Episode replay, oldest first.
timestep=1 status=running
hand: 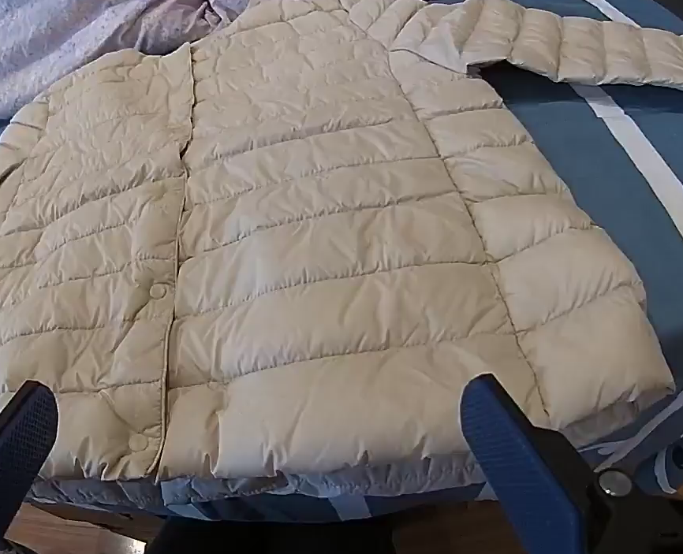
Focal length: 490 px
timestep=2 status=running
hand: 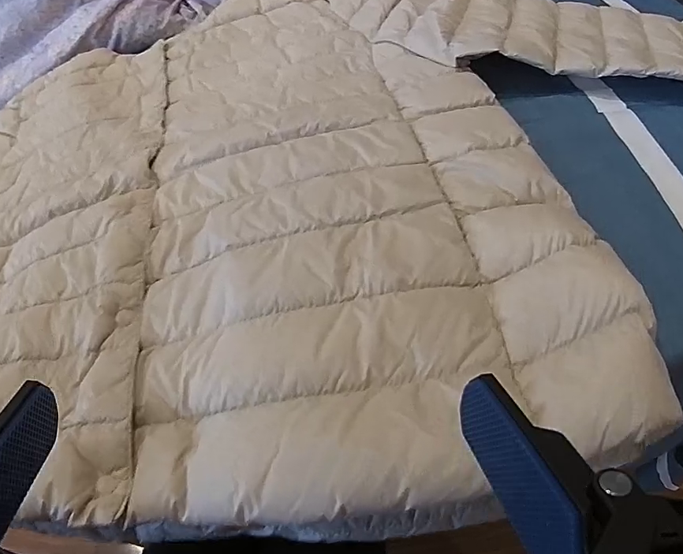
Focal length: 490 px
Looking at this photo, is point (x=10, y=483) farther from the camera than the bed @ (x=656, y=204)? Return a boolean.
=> False
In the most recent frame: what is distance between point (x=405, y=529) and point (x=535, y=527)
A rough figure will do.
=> 134 millimeters
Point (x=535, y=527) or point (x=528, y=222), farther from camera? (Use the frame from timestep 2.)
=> Point (x=528, y=222)
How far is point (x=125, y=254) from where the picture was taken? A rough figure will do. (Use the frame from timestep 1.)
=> 302 millimeters
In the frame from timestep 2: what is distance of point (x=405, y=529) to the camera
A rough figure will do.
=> 194 millimeters
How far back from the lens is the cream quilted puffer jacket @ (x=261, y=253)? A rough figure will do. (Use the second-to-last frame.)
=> 277 millimeters
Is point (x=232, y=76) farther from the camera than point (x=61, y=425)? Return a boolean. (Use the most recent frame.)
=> True
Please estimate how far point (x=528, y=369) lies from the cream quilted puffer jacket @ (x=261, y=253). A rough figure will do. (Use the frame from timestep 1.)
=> 159 millimeters
